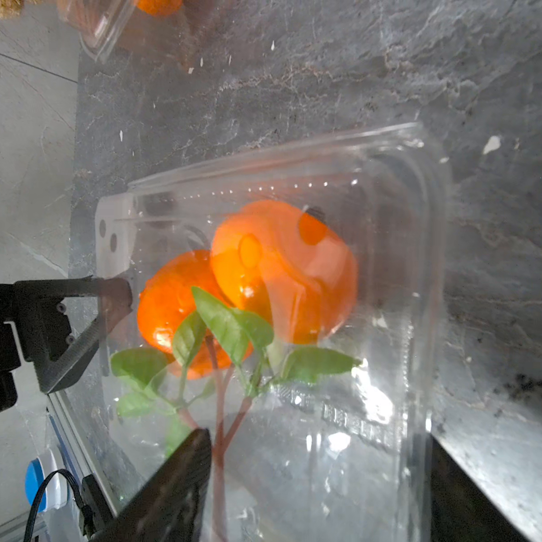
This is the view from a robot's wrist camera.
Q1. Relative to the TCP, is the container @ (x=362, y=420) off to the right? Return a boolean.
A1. true

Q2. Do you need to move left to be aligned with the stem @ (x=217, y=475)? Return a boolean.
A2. true

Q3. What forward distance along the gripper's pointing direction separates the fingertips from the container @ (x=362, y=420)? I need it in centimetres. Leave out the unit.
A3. 3.7

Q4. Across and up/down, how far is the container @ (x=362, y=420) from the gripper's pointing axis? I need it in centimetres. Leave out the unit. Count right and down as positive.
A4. [2.2, 3.5]

